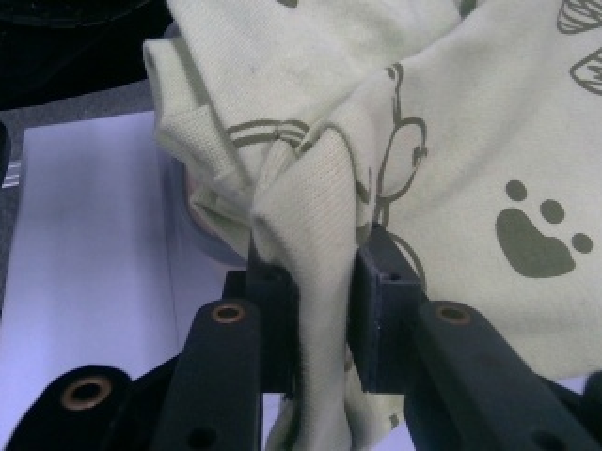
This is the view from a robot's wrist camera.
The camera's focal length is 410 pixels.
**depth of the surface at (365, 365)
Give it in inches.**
3.1 inches

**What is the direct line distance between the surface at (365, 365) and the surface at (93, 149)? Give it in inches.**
12.1 inches

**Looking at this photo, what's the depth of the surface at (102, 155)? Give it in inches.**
12.2 inches

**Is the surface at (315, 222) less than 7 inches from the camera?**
yes

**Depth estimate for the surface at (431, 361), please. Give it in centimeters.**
6.3 centimeters

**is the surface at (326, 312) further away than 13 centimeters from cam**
no

